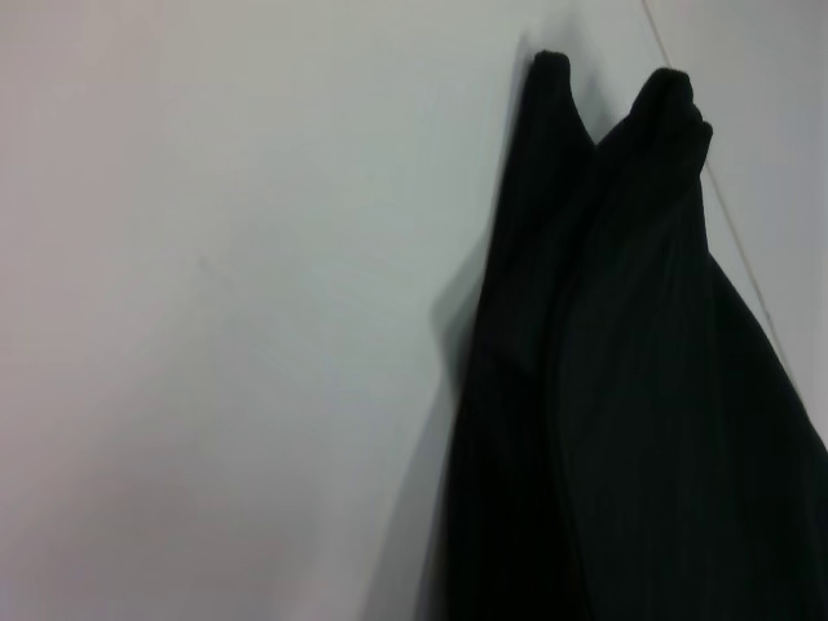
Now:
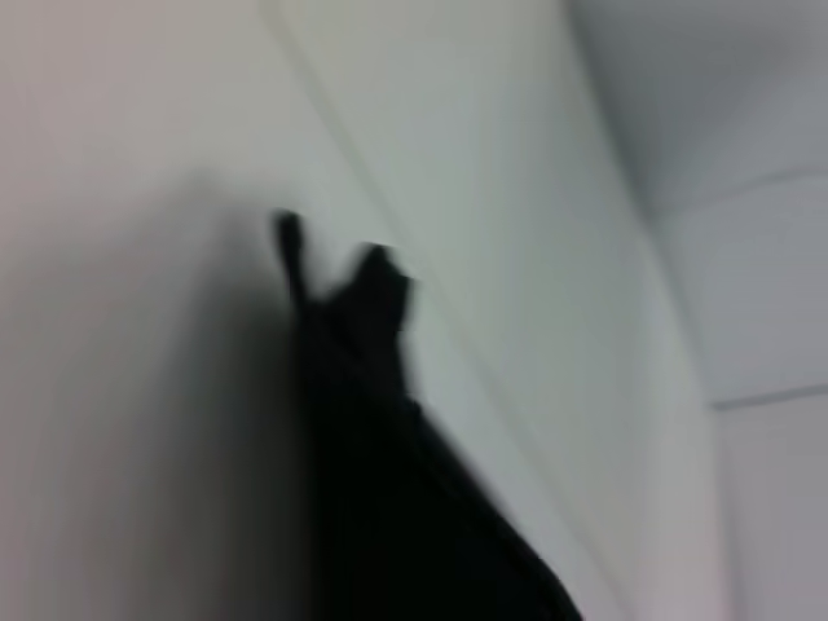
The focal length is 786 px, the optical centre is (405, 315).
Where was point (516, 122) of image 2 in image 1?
out of view
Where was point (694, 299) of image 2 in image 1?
out of view
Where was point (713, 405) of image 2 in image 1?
out of view
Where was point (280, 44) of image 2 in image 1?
out of view
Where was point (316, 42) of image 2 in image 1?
out of view
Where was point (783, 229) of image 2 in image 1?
out of view
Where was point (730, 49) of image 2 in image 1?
out of view
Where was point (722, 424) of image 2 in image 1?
out of view
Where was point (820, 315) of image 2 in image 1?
out of view
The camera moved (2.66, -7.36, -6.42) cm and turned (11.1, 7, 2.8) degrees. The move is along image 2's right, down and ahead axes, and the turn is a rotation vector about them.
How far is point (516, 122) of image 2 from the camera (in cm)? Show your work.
Match in image 1: out of view, so can't triangulate
Depth ≈ 62.9 cm
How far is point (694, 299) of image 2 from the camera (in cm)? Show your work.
Match in image 1: out of view, so can't triangulate
Depth ≈ 112.3 cm
